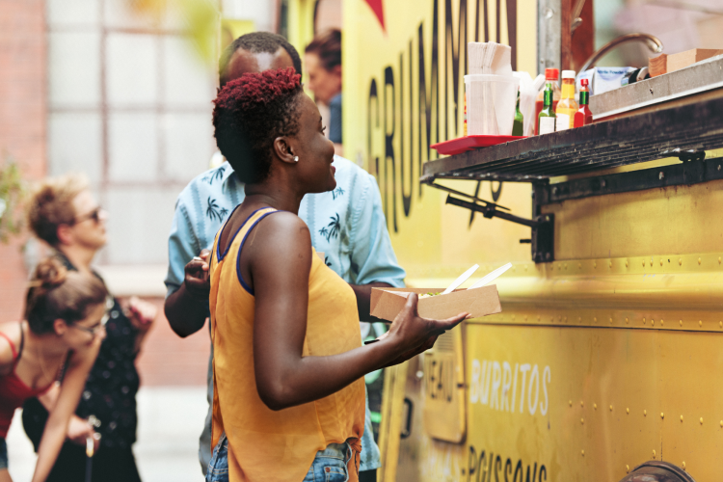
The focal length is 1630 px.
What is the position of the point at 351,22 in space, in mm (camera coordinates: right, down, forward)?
(-52, -1114, 8305)

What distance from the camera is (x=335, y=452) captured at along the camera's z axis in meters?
2.98

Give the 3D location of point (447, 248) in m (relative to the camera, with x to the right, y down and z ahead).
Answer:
(0.33, 0.03, 6.28)

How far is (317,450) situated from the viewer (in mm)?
2918

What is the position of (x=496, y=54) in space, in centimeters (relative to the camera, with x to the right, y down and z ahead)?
(35, -49, 425)

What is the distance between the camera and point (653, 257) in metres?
4.03

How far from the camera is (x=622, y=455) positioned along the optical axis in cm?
424

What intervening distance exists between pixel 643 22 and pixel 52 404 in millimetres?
4330

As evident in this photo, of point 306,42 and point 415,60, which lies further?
point 306,42

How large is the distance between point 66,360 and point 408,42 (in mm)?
3880

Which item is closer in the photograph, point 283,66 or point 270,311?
point 270,311

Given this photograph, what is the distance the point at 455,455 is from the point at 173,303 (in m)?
1.98

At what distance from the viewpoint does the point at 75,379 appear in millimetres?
9937

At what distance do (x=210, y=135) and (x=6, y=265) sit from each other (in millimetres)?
2890

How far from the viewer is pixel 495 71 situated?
14.0ft

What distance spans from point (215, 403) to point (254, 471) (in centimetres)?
31

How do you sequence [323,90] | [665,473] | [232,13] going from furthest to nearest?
[232,13]
[323,90]
[665,473]

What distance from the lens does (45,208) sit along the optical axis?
10.9m

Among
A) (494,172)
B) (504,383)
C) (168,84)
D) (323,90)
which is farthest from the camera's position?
(168,84)

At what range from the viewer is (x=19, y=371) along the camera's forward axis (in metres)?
9.62

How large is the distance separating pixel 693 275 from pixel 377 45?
418 centimetres

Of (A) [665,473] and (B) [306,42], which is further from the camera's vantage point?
(B) [306,42]

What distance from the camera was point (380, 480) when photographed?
7113 mm
